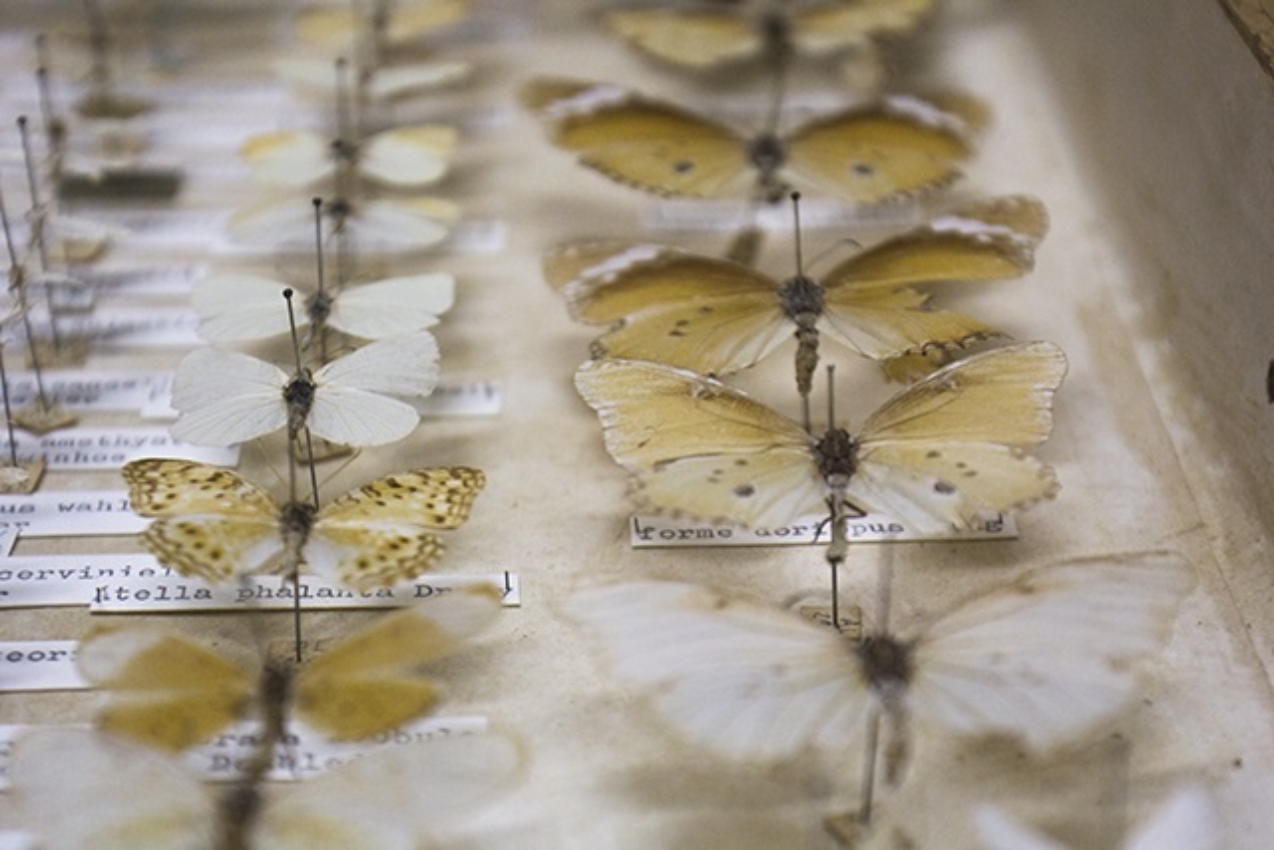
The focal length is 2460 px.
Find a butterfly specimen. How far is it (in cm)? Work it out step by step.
Pixel: (916, 671)
Edges: (618, 671), (1167, 636)
Span in pixels = sqrt((1167 - 618)**2 + (671 - 636)**2) = 550 px
Physical span ~ 7.8 cm
Depth = focal length * physical span / span in pixels = 2460 * 7.8 / 550 = 34.9 cm
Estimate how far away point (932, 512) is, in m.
0.385
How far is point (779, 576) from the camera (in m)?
0.410
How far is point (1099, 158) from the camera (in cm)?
50.4
